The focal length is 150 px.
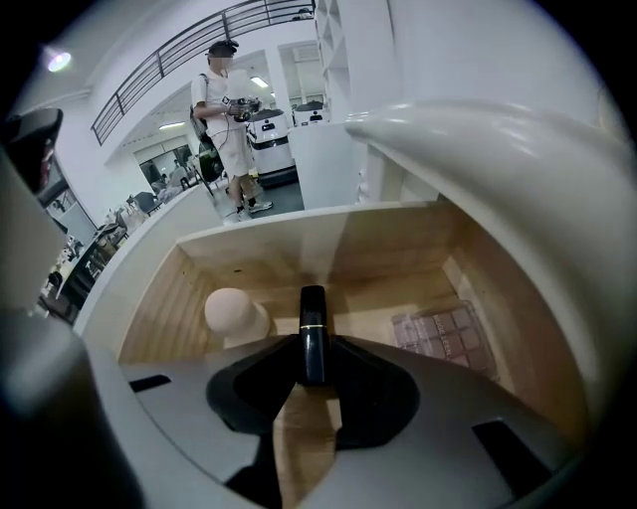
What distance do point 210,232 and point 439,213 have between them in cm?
17.0

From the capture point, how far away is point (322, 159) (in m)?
0.755

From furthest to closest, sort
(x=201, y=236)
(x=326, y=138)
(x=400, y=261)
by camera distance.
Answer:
(x=326, y=138)
(x=400, y=261)
(x=201, y=236)

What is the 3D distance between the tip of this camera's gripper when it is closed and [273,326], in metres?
0.035

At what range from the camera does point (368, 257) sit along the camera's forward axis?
120 mm

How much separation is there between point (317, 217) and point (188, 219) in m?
0.129

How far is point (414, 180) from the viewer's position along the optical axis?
123 millimetres

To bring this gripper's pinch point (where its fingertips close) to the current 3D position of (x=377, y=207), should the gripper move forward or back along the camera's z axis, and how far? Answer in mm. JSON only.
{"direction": "back", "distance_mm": 18}

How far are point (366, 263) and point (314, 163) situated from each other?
0.863 metres

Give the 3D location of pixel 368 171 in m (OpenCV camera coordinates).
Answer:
(0.071, -0.120, 0.173)

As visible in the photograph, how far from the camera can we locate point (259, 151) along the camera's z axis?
1.592 metres

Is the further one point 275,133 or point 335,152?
point 275,133

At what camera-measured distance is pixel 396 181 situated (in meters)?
0.143

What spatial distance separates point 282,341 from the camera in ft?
0.312

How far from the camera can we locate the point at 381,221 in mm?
94

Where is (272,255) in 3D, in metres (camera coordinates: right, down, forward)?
(-0.033, -0.005, 0.116)

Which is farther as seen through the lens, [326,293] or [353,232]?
[326,293]

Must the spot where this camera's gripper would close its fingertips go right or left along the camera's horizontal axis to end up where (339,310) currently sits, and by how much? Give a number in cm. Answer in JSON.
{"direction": "right", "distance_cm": 2.9}

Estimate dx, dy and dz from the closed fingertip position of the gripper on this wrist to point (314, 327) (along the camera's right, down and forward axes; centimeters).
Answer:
(0.7, -0.2, 0.5)

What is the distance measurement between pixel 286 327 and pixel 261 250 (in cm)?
6.9

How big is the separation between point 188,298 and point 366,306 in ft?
0.517

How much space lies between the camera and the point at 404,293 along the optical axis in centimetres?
12.6

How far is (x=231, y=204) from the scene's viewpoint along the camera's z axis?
1909 mm

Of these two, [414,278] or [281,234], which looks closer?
[281,234]

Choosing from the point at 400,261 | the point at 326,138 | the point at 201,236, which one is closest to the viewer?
the point at 201,236

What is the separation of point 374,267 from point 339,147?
86.7 cm

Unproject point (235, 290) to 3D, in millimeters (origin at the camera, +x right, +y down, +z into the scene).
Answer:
(-55, 20, 97)
